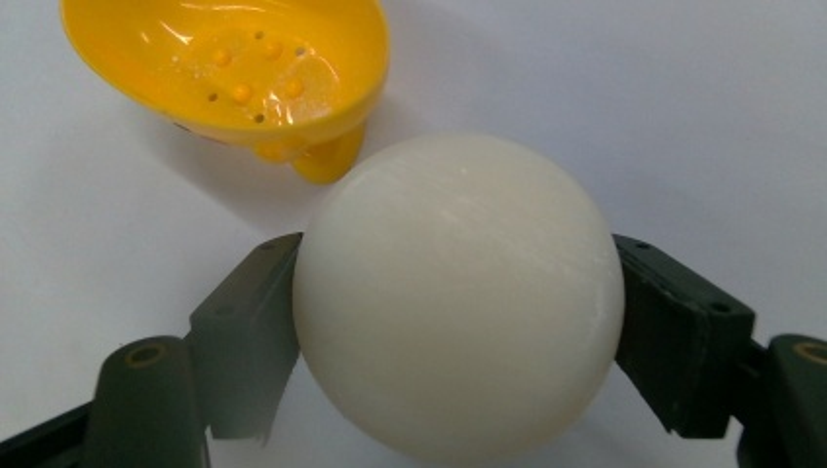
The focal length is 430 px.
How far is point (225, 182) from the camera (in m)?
0.185
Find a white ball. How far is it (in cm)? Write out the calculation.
Pixel: (457, 283)
Edges: (295, 299), (623, 299)
Size in pixels = 623 - 295 = 328 px
True size ≈ 6.2 cm
Distance = focal length · true size / size in pixels = 430 · 6.2 / 328 = 8.1 cm
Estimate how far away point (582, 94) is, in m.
0.170
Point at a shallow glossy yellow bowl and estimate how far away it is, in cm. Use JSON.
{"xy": [260, 71], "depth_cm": 16.3}
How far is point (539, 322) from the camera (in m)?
0.073
